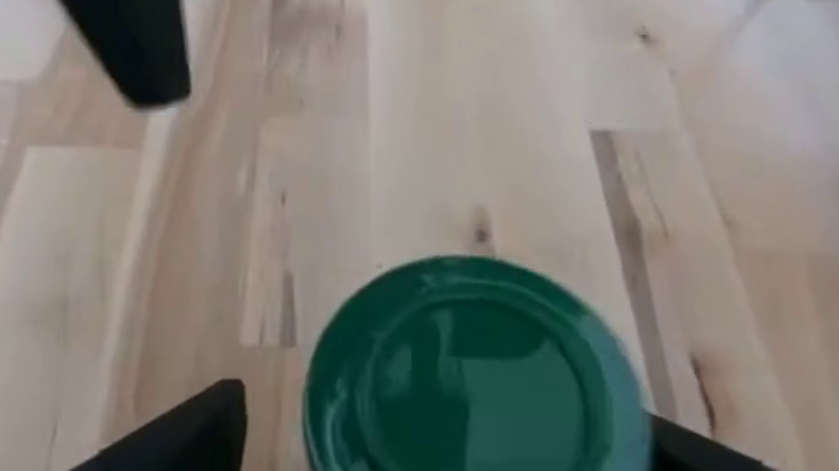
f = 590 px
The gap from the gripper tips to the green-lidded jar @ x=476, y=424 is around 37 millimeters.
